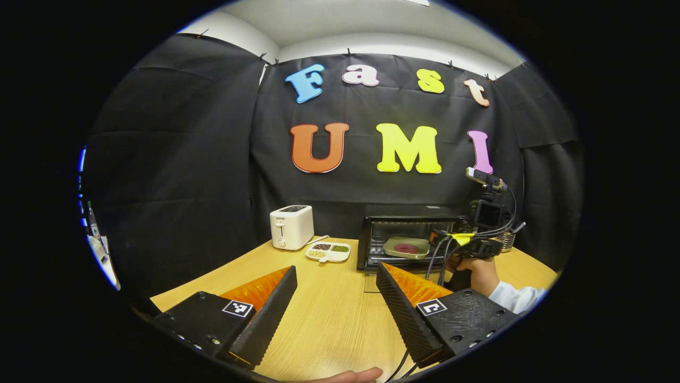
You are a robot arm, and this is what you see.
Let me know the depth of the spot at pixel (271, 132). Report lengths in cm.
80 centimeters
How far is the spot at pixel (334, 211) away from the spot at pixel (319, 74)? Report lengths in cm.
93 centimeters
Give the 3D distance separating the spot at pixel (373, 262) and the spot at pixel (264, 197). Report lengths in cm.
69 centimeters
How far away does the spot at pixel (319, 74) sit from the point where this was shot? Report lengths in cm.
79 centimeters
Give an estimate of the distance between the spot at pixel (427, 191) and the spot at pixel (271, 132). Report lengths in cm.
87 centimeters
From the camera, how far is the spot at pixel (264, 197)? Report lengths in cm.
87 centimeters
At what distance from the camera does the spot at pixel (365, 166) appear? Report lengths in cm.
79 centimeters
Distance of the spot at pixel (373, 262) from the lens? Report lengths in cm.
44 centimeters
